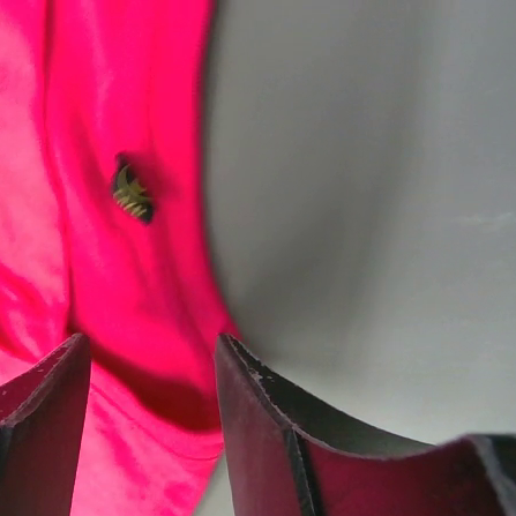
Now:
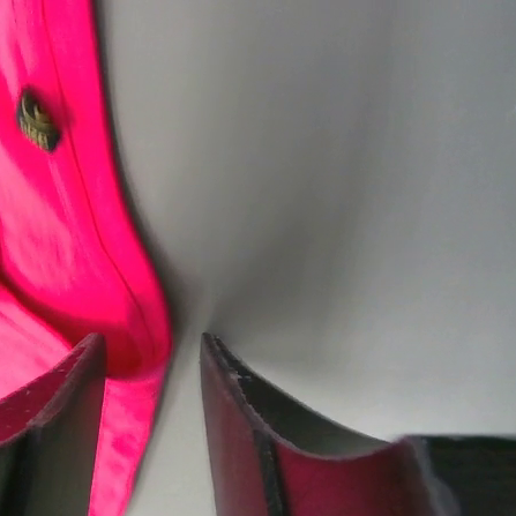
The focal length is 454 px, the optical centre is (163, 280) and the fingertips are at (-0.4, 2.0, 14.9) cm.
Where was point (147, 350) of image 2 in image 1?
[213, 407]
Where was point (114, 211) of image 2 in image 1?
[198, 280]
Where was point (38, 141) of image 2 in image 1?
[134, 212]
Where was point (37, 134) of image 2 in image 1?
[135, 206]
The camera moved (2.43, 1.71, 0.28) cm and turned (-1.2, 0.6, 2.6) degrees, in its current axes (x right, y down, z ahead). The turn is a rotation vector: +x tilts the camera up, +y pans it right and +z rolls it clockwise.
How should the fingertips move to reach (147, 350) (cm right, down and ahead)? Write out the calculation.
Match in image 1: (213, 407)
Lens distortion: small
With the camera's turn undone = (213, 407) rotated by (1.2, -0.6, -2.6) degrees = (213, 394)
Shift in x = 213 − 147 = 66 px
Pixels from centre = 213 − 163 = 50 px
Depth = (focal length × move right − pixels from centre × move ahead) / shift = (454 × 2.43 − 50 × 0.28) / 66 = (1103.22 − 14) / 66 = 1089.22 / 66 = 16.5 cm
Right of the camera = (x − centre x) × depth / focal length = (147 − 163) × 16.5 / 454 = -0.6 cm
Down from the camera = (y − centre y) × depth / focal length = (350 − 280) × 16.5 / 454 = 2.5 cm
From the fingertips = (right, down, depth) − fingertips = (-0.6, 2.5, 16.5) − (-0.4, 2.0, 14.9) = (-0.2, 0.5, 1.6) cm
Would closing now pinch that exact spot? maybe
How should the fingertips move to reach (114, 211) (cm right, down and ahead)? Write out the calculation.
Match in image 1: (198, 280)
Lens distortion: small
With the camera's turn undone = (198, 280) rotated by (1.2, -0.6, -2.6) degrees = (193, 269)
Shift in x = 193 − 114 = 79 px
Pixels from centre = 193 − 163 = 30 px
Depth = (focal length × move right − pixels from centre × move ahead) / shift = (454 × 2.43 − 30 × 0.28) / 79 = (1103.22 − 8.4) / 79 = 1094.82 / 79 = 13.9 cm
Right of the camera = (x − centre x) × depth / focal length = (114 − 163) × 13.9 / 454 = -1.5 cm
Down from the camera = (y − centre y) × depth / focal length = (211 − 280) × 13.9 / 454 = -2.1 cm
From the fingertips = (right, down, depth) − fingertips = (-1.5, -2.1, 13.9) − (-0.4, 2.0, 14.9) = (-1.1, -4.1, -1.0) cm
Would closing now pinch that exact spot? no
